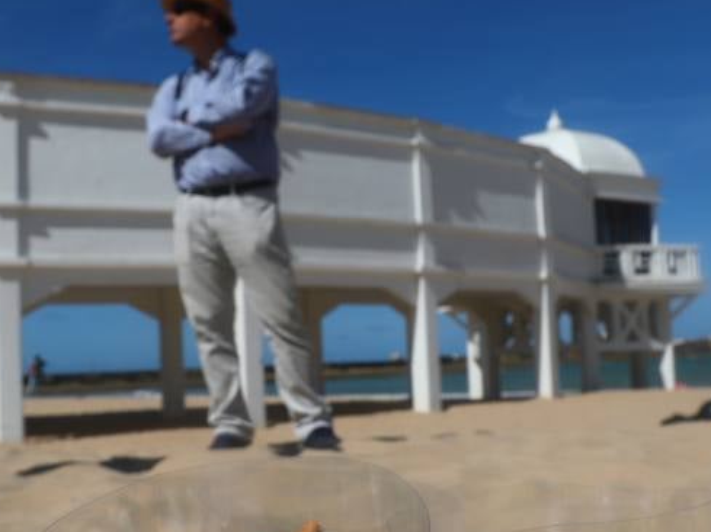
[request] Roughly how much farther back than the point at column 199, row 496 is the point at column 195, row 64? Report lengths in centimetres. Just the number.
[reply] 235
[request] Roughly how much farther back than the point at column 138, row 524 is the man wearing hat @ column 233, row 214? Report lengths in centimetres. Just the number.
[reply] 223
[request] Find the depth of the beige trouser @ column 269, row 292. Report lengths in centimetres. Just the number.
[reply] 353
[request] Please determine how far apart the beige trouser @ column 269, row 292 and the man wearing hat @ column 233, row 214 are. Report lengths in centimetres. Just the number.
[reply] 29
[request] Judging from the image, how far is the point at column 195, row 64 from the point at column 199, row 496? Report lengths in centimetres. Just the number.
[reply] 261
